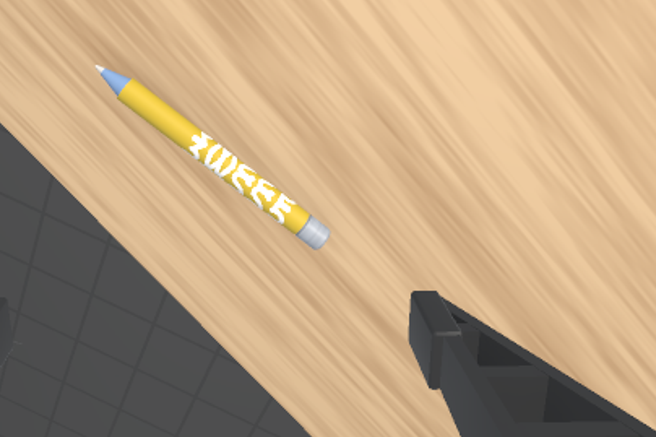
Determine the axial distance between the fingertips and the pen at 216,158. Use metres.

0.112 m forward.

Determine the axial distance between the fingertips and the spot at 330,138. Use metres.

0.109 m forward.

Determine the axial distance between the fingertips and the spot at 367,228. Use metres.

0.112 m forward.

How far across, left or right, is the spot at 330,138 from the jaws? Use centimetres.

Something like 4.2 cm right.

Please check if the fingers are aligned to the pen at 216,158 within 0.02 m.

yes

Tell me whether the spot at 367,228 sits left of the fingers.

no

